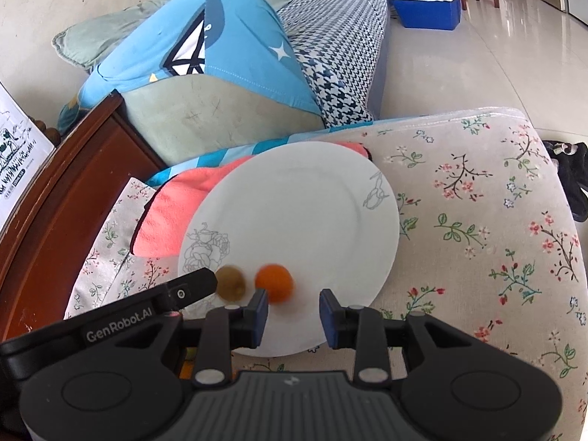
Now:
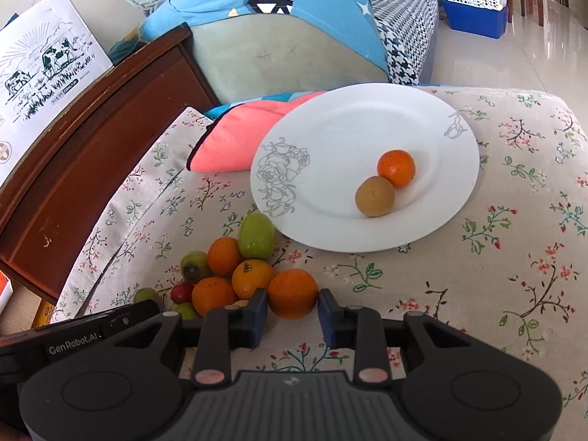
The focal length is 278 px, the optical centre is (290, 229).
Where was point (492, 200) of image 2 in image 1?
[415, 281]
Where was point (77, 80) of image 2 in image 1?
[24, 170]
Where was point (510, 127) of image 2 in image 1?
[450, 169]
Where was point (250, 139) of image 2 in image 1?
[180, 223]
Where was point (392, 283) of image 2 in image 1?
hidden
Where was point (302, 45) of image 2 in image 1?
[224, 102]
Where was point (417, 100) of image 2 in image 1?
[337, 160]
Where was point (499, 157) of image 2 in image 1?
[431, 217]
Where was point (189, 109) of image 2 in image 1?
[132, 179]
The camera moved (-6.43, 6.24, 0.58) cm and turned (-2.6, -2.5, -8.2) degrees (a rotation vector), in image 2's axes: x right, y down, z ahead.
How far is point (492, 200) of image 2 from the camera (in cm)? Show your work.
Match in image 1: (415, 281)
Lens distortion: too large to triangulate
Depth ≈ 17.1 cm
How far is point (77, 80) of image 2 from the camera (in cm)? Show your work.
Match in image 1: (24, 170)
Lens distortion: too large to triangulate
Depth ≈ 28.2 cm
